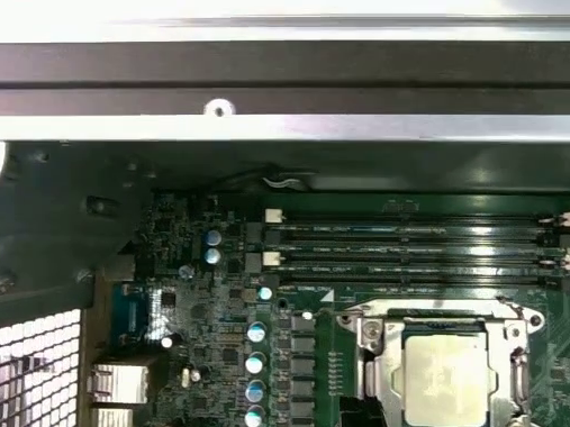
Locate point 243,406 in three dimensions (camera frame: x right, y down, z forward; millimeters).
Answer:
(-21, 96, 223)

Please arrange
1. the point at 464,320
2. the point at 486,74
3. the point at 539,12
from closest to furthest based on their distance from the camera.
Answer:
the point at 486,74, the point at 464,320, the point at 539,12

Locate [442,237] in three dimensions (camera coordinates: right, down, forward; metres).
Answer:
(0.080, 0.012, 0.221)

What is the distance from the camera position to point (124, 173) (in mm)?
166

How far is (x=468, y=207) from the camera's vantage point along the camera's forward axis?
22.2 cm

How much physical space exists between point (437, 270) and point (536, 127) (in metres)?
0.15

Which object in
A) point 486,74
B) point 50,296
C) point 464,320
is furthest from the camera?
point 464,320

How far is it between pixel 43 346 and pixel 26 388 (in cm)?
1.5

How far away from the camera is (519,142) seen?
0.08 metres

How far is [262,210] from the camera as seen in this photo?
0.755 ft

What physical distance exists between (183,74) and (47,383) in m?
0.15

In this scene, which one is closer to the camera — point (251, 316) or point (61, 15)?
point (251, 316)

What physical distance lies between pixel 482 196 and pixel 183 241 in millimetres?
153

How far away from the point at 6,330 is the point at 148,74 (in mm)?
115

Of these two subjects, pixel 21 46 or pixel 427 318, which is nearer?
pixel 21 46

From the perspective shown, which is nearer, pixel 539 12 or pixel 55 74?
pixel 55 74

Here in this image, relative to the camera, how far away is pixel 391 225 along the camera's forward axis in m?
0.22

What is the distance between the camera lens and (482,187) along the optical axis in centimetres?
21.5

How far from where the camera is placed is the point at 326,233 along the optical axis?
226 mm

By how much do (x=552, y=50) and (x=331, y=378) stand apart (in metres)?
0.18

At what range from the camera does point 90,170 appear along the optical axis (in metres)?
0.14

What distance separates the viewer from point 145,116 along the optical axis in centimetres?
8.4

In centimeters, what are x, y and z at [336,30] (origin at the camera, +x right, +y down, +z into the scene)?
(3.1, -10.9, 26.3)
